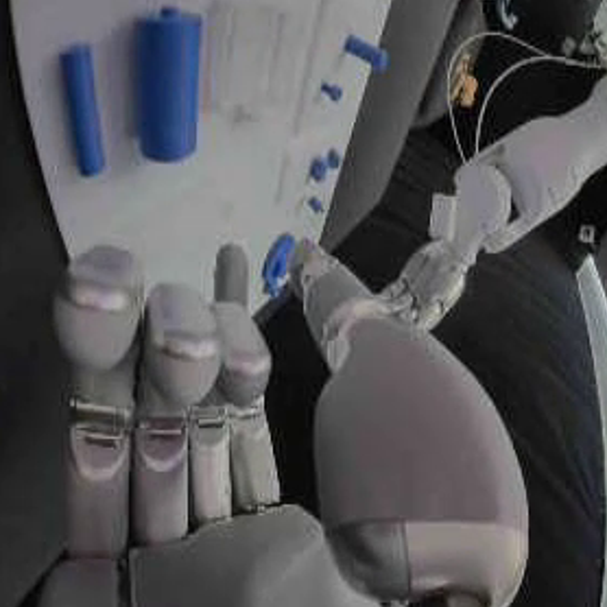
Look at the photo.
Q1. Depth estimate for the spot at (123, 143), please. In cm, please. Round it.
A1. It's roughly 14 cm from the lens.

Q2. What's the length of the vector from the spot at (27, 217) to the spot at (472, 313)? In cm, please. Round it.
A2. Roughly 156 cm in a straight line.

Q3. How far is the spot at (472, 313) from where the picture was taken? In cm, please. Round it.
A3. Looks like 132 cm.

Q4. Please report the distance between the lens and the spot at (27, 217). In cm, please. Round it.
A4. Depth: 10 cm.

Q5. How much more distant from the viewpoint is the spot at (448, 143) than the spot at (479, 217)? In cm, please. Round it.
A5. Approximately 235 cm.

